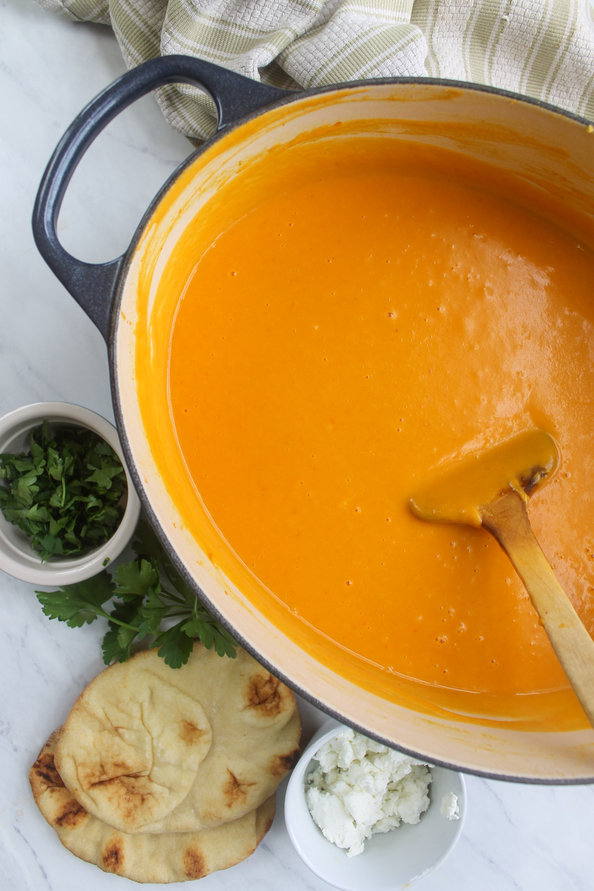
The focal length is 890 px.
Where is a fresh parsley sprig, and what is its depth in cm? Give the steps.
Pixel: (141, 606)
Opposite edges: (35, 592), (235, 643)
Size in pixels = sqrt((235 - 35)**2 + (643 - 592)**2) = 206 px
Actual size ~ 10.5 cm
Distance = focal length * actual size / size in pixels = 890 * 10.5 / 206 = 45.4 cm
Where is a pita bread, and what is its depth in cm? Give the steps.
Pixel: (141, 847)
Opposite edges: (40, 810), (245, 858)
Size in pixels = sqrt((245 - 40)**2 + (858 - 810)**2) = 211 px
Actual size ~ 11.0 cm
Distance = focal length * actual size / size in pixels = 890 * 11.0 / 211 = 46.4 cm
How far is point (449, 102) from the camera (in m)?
0.418
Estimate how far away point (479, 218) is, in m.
0.464
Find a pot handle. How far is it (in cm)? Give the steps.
Pixel: (83, 135)
Opposite edges: (51, 267), (203, 61)
Size in pixels = sqrt((203 - 51)**2 + (267 - 61)**2) = 256 px
Actual size ~ 10.7 cm
Distance = focal length * actual size / size in pixels = 890 * 10.7 / 256 = 37.2 cm
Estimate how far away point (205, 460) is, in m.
0.442
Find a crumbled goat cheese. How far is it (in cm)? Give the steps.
Pixel: (364, 790)
Opposite edges: (305, 796), (446, 796)
Size in pixels = 446 - 305 = 141 px
Actual size ~ 7.2 cm
Distance = focal length * actual size / size in pixels = 890 * 7.2 / 141 = 45.4 cm
